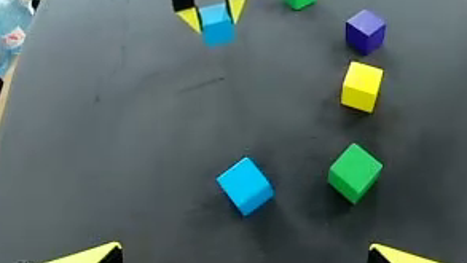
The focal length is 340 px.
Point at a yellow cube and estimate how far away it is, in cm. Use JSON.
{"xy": [361, 88], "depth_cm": 27.7}
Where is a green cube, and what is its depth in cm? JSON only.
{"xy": [357, 168], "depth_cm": 24.3}
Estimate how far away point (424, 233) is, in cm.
23.2
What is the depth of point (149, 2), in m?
0.455
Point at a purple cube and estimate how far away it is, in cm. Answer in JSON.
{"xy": [364, 31], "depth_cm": 30.8}
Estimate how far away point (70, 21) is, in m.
0.483
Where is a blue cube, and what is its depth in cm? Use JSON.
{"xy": [247, 187], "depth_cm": 25.4}
